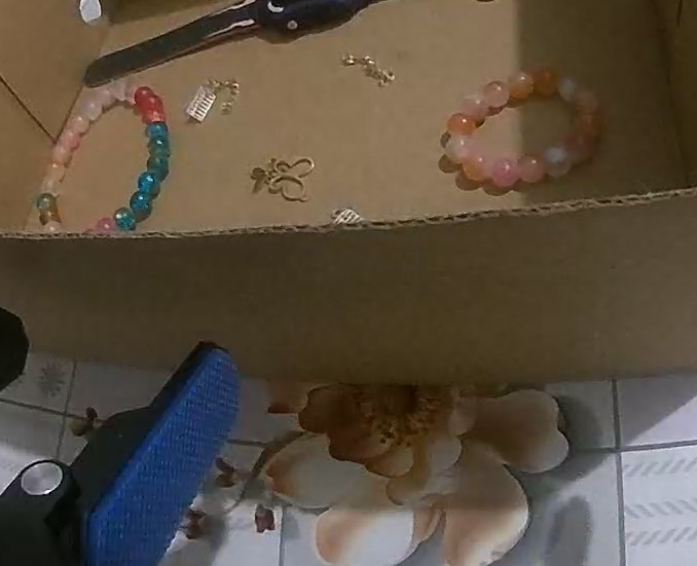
The open cardboard box near column 340, row 295 appears at a camera distance of 12 centimeters.
Between the gold butterfly charm near column 284, row 179 and pixel column 510, row 189, the one closer to the camera is pixel column 510, row 189.
In camera coordinates, pixel column 67, row 34 has a depth of 30 centimeters.
